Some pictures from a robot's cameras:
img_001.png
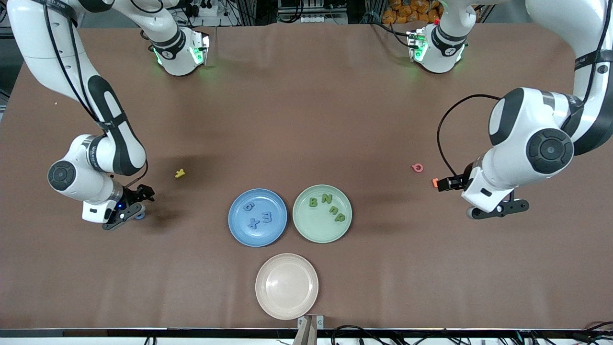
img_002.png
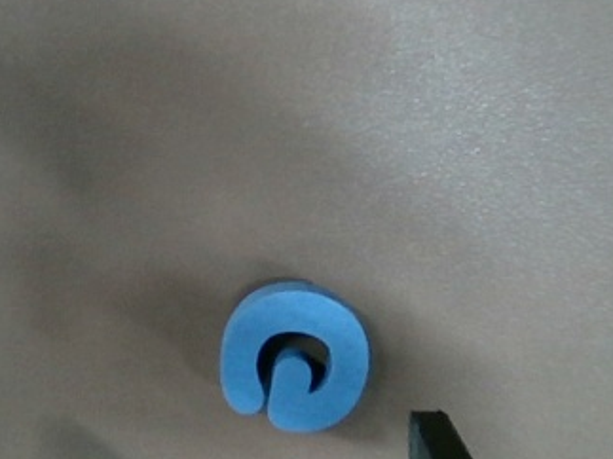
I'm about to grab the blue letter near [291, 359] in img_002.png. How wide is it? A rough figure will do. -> Looks like 3 cm.
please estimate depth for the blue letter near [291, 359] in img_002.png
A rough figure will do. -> Estimated at 15 cm.
